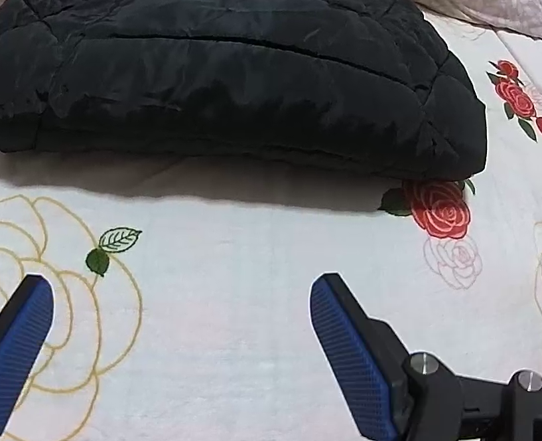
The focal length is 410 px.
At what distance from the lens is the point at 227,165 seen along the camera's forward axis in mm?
359

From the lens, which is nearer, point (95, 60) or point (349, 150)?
point (95, 60)

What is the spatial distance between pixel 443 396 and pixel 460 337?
0.986 feet

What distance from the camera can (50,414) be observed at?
0.210m

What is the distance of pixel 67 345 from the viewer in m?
0.238

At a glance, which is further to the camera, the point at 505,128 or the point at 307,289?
the point at 505,128

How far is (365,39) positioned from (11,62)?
0.307 m

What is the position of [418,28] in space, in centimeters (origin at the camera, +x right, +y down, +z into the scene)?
(17.7, -20.5, 40.5)

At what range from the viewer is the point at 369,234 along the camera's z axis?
1.190ft

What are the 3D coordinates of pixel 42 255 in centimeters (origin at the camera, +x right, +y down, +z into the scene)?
(-16.4, 2.9, 26.4)

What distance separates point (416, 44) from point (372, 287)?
0.796ft

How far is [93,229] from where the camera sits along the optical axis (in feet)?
0.947

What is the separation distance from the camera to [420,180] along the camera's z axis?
16.47 inches

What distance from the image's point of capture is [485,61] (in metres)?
0.626

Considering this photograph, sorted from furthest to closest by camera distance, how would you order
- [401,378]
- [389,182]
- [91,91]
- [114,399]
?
[389,182] → [91,91] → [114,399] → [401,378]

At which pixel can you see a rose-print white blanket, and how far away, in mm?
(219,311), 286 mm

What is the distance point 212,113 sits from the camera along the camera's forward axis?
286 mm

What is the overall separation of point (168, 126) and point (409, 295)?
24.5 cm

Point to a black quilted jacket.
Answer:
(225,72)
